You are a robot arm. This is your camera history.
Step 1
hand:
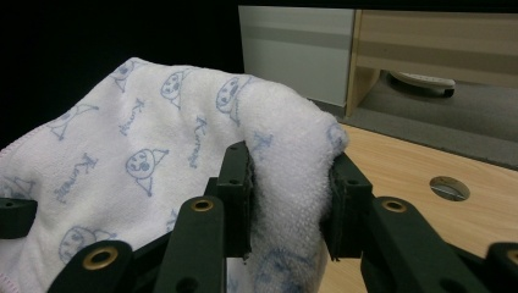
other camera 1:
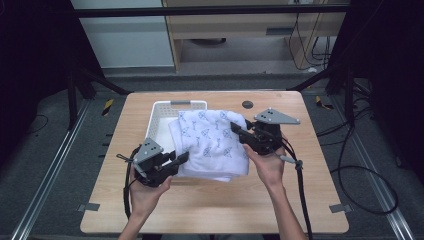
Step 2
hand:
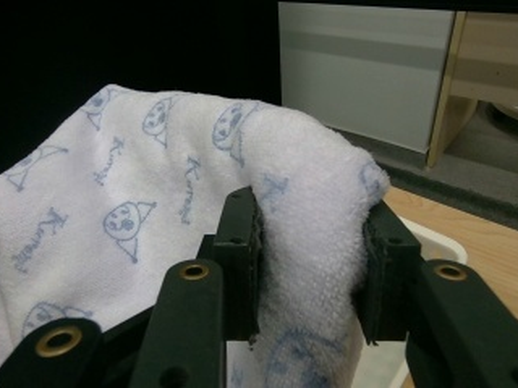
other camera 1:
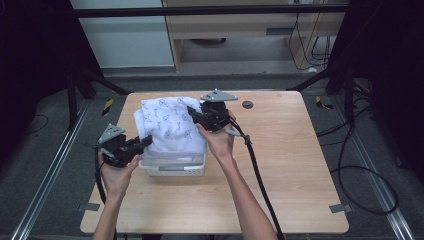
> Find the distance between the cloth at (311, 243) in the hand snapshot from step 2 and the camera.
approximately 3.4 inches
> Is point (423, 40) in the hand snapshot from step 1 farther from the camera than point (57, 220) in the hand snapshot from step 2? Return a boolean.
true
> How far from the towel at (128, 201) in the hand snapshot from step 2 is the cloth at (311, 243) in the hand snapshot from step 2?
approximately 3.7 inches
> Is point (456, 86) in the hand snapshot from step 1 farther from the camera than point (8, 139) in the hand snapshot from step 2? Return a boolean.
true
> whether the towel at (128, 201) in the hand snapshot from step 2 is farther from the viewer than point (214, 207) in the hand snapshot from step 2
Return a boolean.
true
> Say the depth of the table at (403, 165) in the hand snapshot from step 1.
approximately 16.9 inches
